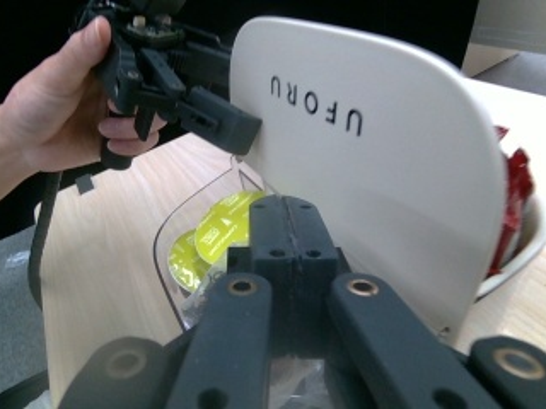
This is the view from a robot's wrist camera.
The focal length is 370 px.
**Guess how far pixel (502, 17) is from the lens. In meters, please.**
roughly 1.575 m

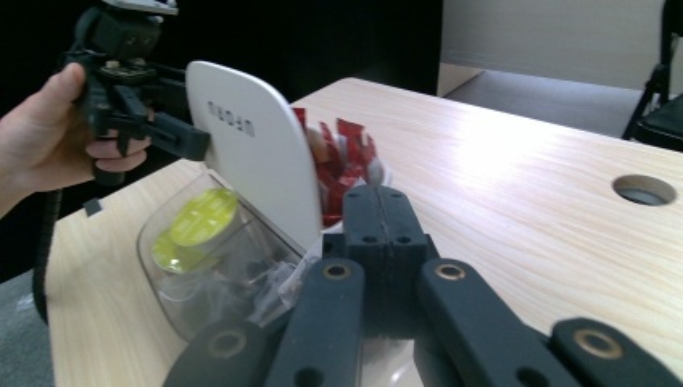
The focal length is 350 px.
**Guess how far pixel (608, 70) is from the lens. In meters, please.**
roughly 1.533 m

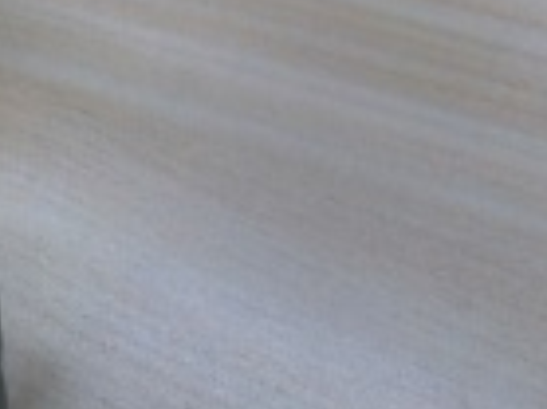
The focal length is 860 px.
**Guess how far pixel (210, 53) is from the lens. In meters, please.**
roughly 0.131 m

